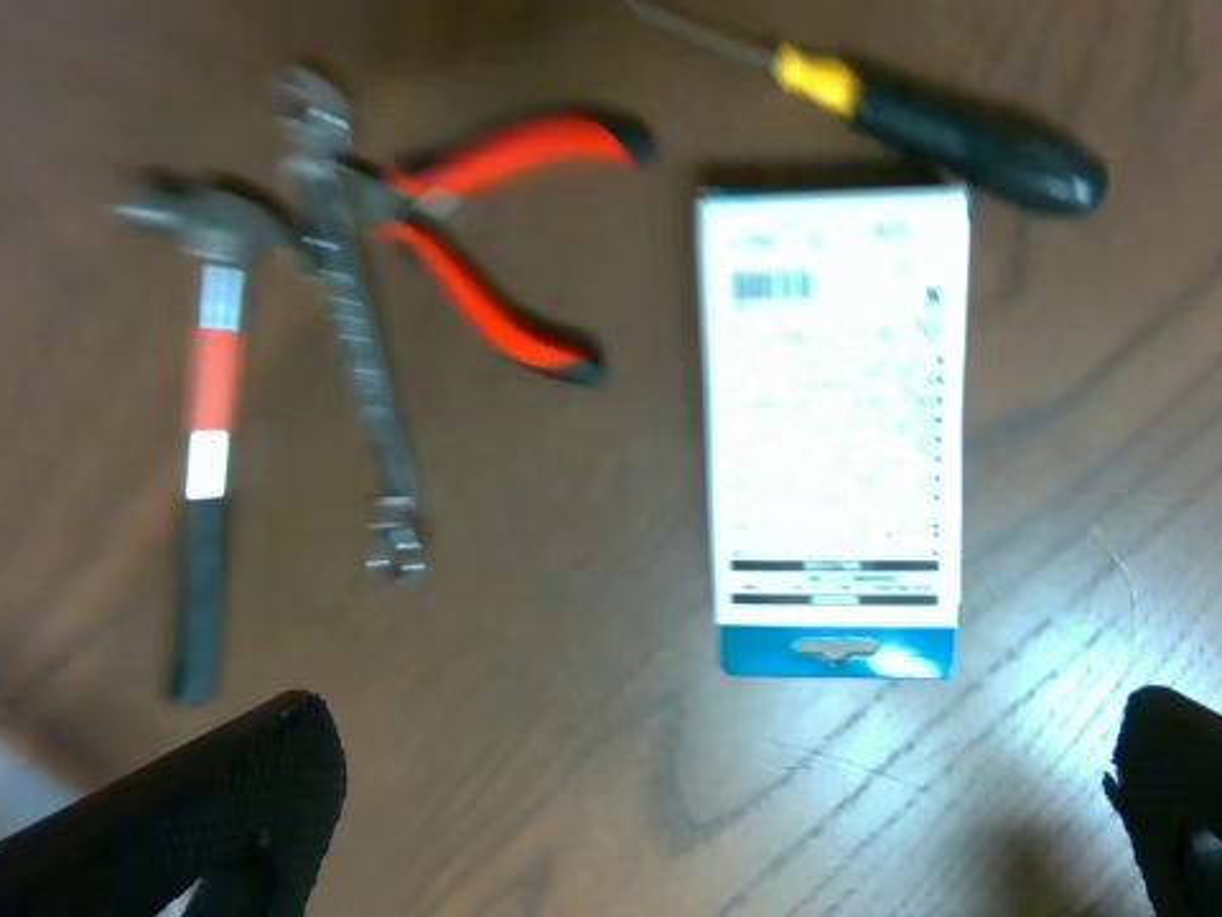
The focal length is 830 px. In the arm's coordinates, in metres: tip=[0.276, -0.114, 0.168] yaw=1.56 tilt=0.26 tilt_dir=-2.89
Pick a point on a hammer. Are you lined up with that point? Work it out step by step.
Hammer: at (225, 227)
Going straight down, the gripper lands at: (752, 479)
Offset right in the picture: about -0.168 m
Offset up in the picture: about 0.075 m
Picture right, in the arm's axes = (cos(yaw), sin(yaw)) = (cos(1.56), sin(1.56)) = (0.011, 1.000)
Picture up, in the arm's axes = (-sin(yaw), cos(yaw)) = (-1.000, 0.011)
Move = offset right * picture right + offset up * picture up = -0.168 * (0.011, 1.000) + 0.075 * (-1.000, 0.011) = (-0.077, -0.167) m
New position = tip + move = (0.276, -0.114) + (-0.077, -0.167) = (0.199, -0.281) m
Distance to move = sqrt((-0.077)^2 + (-0.167)^2) = 0.184 m
Lined up (within 0.02 m)? 0.184 >= 0.02, so no
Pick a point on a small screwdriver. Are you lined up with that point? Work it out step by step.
Small screwdriver: at (983, 141)
Going straight down, the gripper lands at: (752, 479)
Offset right in the picture: about 0.064 m
Offset up in the picture: about 0.098 m
Picture right, in the arm's axes = (cos(yaw), sin(yaw)) = (cos(1.56), sin(1.56)) = (0.011, 1.000)
Picture up, in the arm's axes = (-sin(yaw), cos(yaw)) = (-1.000, 0.011)
Move = offset right * picture right + offset up * picture up = 0.064 * (0.011, 1.000) + 0.098 * (-1.000, 0.011) = (-0.097, 0.065) m
New position = tip + move = (0.276, -0.114) + (-0.097, 0.065) = (0.179, -0.049) m
Distance to move = sqrt((-0.097)^2 + 0.065^2) = 0.117 m
Lined up (within 0.02 m)? 0.117 >= 0.02, so no
